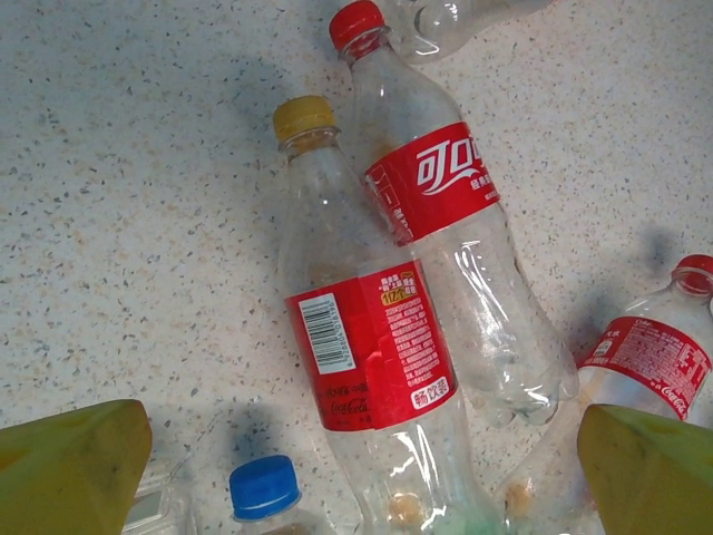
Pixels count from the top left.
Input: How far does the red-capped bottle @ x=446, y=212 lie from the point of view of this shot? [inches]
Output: 8.5
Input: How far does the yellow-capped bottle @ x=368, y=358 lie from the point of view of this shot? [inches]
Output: 7.2
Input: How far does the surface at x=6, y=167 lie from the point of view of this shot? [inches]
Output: 7.9
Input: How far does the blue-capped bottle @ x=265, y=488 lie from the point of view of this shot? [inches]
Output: 7.5
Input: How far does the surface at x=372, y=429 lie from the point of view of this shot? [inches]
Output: 7.3
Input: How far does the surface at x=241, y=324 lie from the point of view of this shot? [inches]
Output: 9.1
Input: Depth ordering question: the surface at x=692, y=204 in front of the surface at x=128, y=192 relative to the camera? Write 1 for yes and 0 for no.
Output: 0
